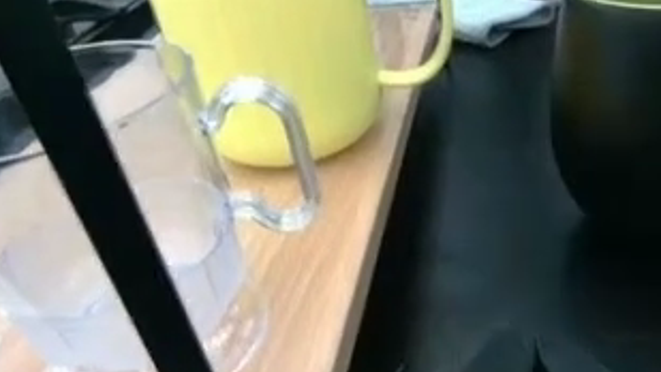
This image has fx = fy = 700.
Give me the range from the camera to point [129, 234].
10.7 cm
is point [490, 217] more distant from the lens than point [16, 163]
yes
How far does point [116, 16] sit from point [542, 97]?
44.9 cm
